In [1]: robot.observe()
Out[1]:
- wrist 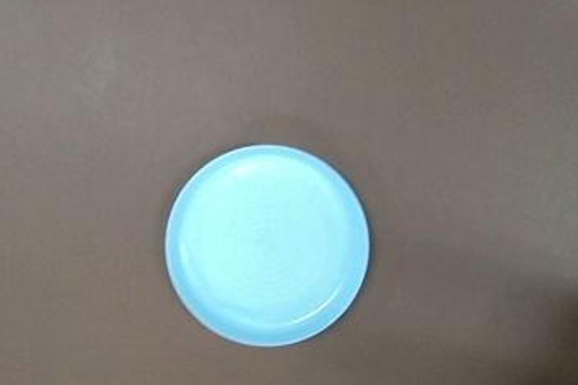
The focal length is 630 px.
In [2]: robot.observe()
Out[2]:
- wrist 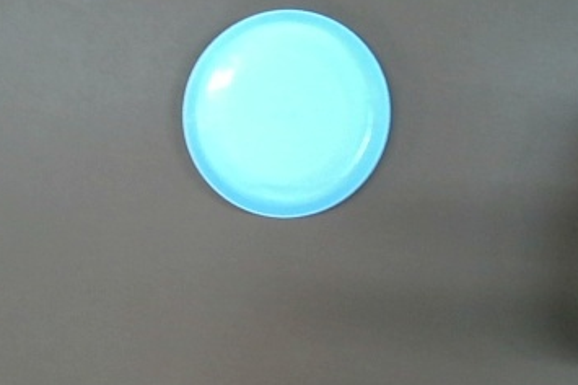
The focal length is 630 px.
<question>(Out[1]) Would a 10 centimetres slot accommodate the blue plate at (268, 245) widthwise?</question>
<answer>no</answer>
